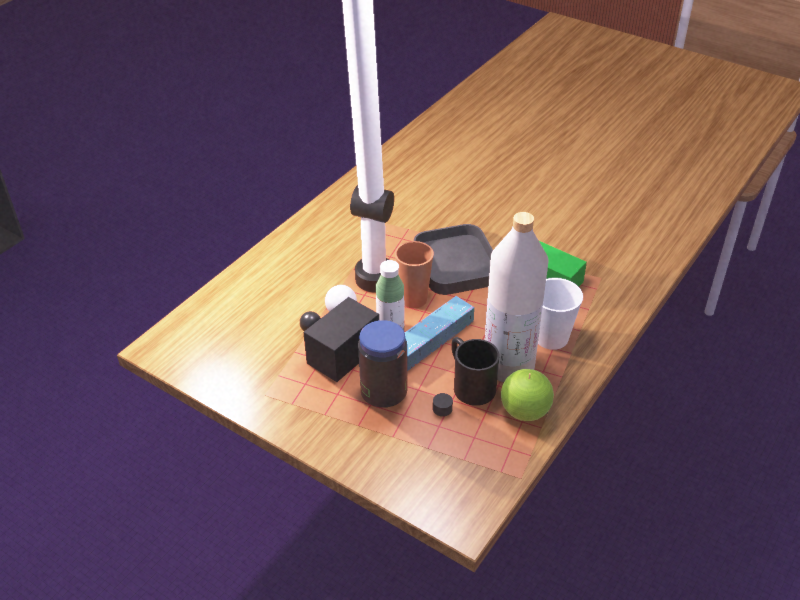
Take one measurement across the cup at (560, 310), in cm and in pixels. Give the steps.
True span: about 11.6 cm
Edge pixels: (556, 348), (565, 280)
Apparent span = sqrt((565 - 556)^2 + (348 - 280)^2) = 69 px
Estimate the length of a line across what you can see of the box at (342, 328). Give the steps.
True span: about 13.2 cm
Edge pixels: (317, 369), (359, 303)
Apparent span = sqrt((359 - 317)^2 + (369 - 303)^2) = 78 px
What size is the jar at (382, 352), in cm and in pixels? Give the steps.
True span: about 14.4 cm
Edge pixels: (382, 320), (382, 407)
Apparent span = 407 - 320 = 87 px
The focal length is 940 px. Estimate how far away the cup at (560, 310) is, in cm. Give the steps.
Depth = focal length * true span / apparent span = 940 * 11.6 / 69 = 158.0 cm
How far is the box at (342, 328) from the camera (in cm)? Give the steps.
Depth = focal length * true span / apparent span = 940 * 13.2 / 78 = 159.1 cm
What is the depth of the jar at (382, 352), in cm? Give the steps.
Depth = focal length * true span / apparent span = 940 * 14.4 / 87 = 155.6 cm
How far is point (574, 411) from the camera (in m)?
1.523
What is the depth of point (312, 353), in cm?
157.2
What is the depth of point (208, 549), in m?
2.298
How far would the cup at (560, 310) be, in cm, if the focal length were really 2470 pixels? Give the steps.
Depth = focal length * true span / apparent span = 2470 * 11.6 / 69 = 415.2 cm
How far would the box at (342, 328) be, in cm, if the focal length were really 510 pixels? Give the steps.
Depth = focal length * true span / apparent span = 510 * 13.2 / 78 = 86.3 cm
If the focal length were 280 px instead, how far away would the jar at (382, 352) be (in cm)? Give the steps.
Depth = focal length * true span / apparent span = 280 * 14.4 / 87 = 46.3 cm
